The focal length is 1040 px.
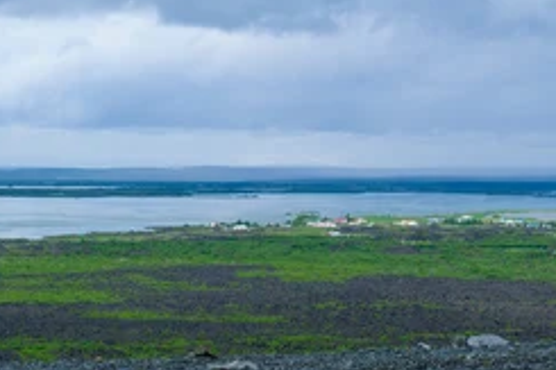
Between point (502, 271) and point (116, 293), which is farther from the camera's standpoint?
point (502, 271)

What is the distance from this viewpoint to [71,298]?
55.9 metres

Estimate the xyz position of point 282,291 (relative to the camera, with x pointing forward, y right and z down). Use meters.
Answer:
(58.51, 0.28, 5.99)

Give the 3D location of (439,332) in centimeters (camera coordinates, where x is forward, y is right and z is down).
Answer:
(4320, 675, 620)

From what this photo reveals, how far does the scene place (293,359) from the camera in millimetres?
28416

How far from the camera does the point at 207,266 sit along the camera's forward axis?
2921 inches

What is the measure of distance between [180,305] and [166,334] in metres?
9.66

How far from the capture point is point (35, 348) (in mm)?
39644

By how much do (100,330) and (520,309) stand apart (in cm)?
1983

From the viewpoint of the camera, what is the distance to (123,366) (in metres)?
27.8

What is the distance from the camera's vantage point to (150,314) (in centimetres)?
4936

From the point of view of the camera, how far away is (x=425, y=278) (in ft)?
213

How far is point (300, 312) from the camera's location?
164 ft

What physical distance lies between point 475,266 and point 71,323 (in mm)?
34552

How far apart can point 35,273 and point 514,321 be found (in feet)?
118

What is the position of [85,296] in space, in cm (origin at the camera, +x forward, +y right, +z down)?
(5694, -1022, 598)

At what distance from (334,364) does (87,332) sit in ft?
64.6

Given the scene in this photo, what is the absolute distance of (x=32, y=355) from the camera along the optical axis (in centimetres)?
3817

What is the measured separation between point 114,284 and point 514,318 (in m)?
26.2
